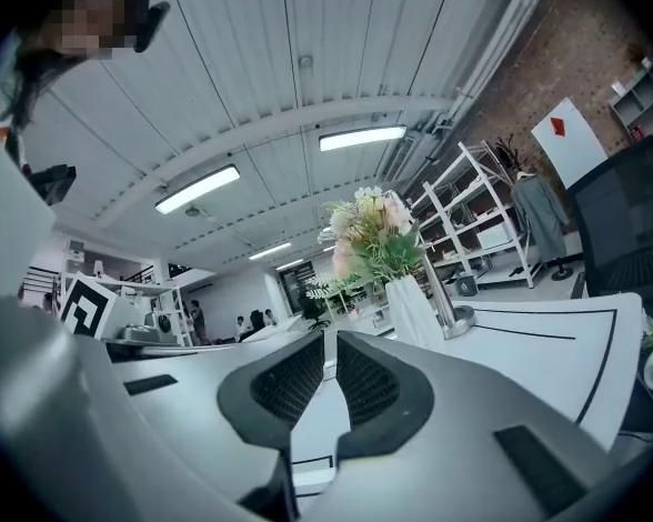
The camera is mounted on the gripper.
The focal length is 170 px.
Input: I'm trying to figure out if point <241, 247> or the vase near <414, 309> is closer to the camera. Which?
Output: The vase near <414, 309>.
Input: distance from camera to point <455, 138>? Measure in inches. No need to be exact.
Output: Approx. 74 in.
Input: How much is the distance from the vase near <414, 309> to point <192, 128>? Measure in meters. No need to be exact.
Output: Approx. 2.20 m.
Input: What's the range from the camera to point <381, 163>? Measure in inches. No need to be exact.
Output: Approx. 115 in.
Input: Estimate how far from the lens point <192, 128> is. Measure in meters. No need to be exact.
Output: Approx. 1.12 m.
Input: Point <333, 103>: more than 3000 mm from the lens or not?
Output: No.
